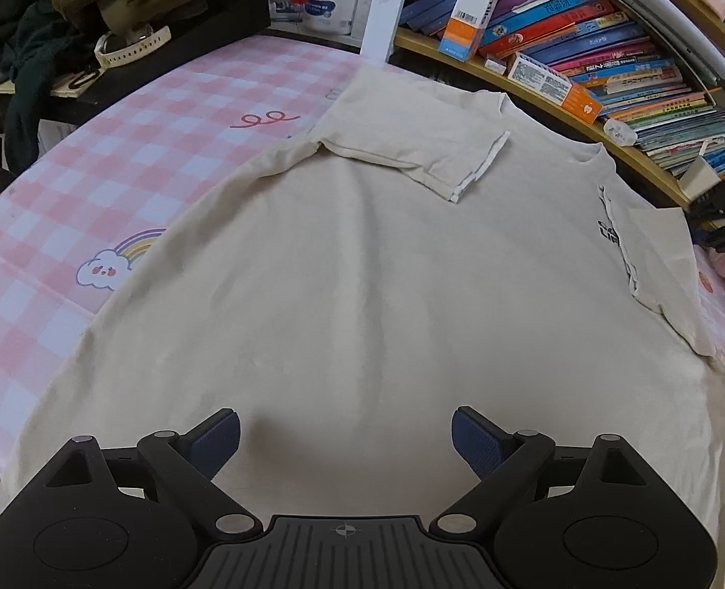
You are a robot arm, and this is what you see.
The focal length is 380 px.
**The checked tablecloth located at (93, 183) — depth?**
~22.8 cm.

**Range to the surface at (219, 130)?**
~28.9 cm.

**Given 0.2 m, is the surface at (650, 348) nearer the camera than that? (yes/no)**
No.

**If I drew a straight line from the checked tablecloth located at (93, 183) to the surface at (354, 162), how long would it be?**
~20.7 cm.

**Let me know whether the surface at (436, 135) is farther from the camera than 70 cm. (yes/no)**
No.

